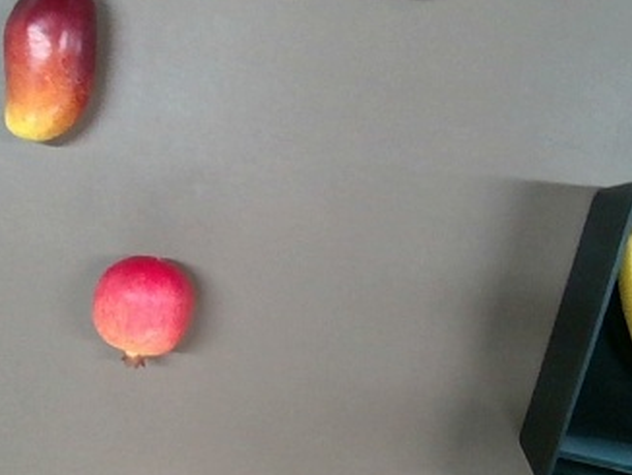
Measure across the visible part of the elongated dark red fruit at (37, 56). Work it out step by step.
Real size ≈ 6.5 cm
Opposite edges: (4, 56), (95, 56)
Apparent size = 95 − 4 = 91 px
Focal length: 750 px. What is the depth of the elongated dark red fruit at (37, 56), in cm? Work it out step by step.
Depth = focal length × real size ÷ apparent size = 750 × 6.5 ÷ 91 = 53.6 cm
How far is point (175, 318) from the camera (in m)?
0.571
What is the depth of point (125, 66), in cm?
59.0
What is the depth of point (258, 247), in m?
0.612
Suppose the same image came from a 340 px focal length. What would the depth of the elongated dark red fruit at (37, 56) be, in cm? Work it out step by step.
Depth = focal length × real size ÷ apparent size = 340 × 6.5 ÷ 91 = 24.3 cm
